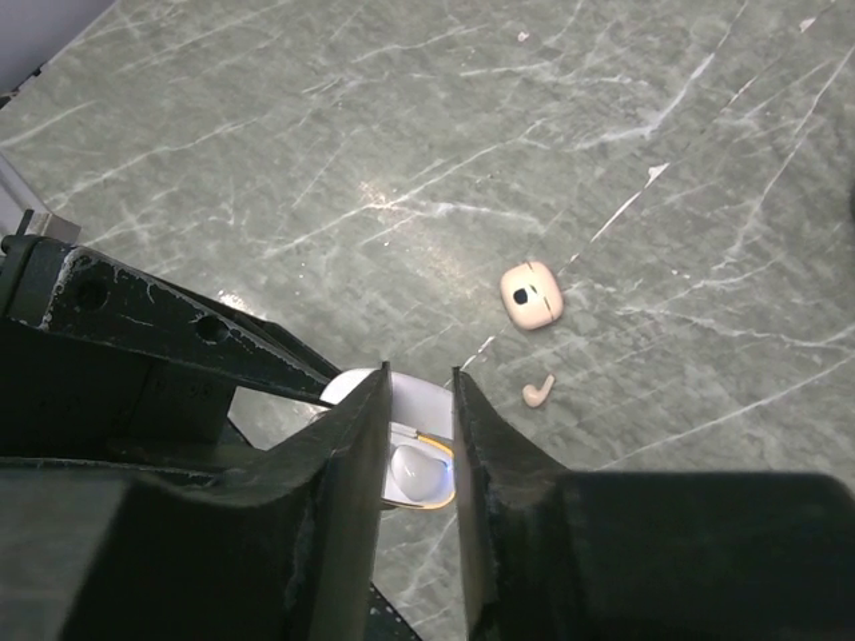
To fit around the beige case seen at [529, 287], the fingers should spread 4.4 cm.
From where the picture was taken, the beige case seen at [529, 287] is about 42.6 cm away.
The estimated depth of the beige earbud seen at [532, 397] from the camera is 42.5 cm.
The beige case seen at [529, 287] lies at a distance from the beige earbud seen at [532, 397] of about 8.9 cm.
